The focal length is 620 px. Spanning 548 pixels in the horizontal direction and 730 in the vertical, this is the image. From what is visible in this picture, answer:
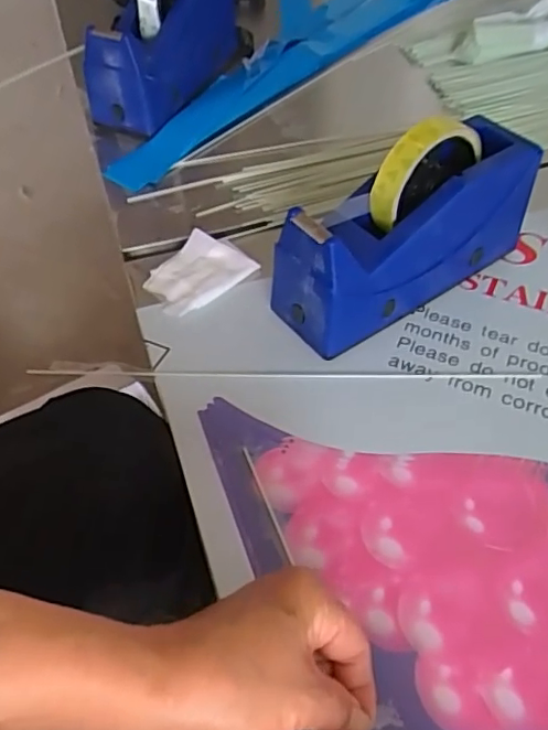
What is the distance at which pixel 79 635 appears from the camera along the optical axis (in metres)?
0.23

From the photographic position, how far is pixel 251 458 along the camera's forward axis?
0.40 metres

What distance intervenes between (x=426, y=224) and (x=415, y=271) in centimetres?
3.8

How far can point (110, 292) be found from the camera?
1.11 m

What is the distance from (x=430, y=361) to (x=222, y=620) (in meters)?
0.26

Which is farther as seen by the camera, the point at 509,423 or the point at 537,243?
the point at 537,243

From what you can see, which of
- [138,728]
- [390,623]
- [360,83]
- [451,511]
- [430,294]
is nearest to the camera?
[138,728]

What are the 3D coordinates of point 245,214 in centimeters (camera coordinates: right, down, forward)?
(-2.5, -13.2, 54.9)

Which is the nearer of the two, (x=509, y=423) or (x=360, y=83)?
(x=509, y=423)

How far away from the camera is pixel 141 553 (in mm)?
378

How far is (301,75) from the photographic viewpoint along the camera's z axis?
697 mm

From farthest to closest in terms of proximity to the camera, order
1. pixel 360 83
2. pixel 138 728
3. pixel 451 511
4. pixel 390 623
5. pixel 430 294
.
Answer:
pixel 360 83 → pixel 430 294 → pixel 451 511 → pixel 390 623 → pixel 138 728

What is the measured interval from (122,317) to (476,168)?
80.2 centimetres

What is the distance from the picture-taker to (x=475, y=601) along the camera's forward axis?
0.34 metres

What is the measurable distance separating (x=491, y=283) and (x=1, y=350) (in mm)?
916

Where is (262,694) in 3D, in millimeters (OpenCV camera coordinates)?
(-4, 127, 240)

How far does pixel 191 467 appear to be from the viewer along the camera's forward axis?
398 mm

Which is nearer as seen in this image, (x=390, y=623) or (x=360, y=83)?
(x=390, y=623)

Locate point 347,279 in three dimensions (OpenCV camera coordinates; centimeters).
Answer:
(4.8, -5.5, 40.2)

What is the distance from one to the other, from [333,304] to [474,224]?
0.424 ft

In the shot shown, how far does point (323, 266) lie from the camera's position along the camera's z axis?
1.304ft

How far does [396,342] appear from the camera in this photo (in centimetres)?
45.5

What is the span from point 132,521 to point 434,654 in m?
0.19
